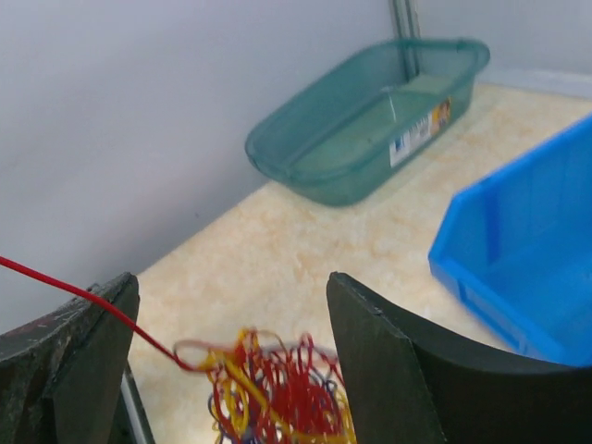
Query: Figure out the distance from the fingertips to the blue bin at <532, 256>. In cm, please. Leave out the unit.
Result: 39.6
